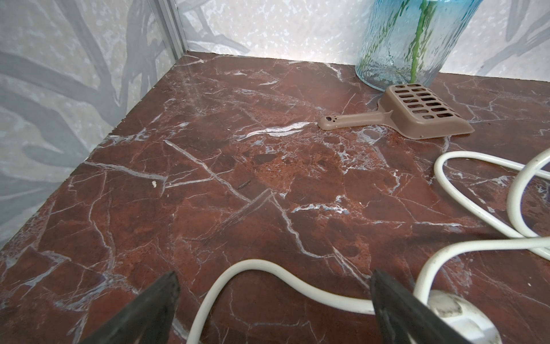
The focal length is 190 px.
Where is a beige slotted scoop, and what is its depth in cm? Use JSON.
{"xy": [411, 110], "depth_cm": 23.9}
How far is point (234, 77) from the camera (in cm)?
33.0
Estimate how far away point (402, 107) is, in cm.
24.5
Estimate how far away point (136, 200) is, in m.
0.19
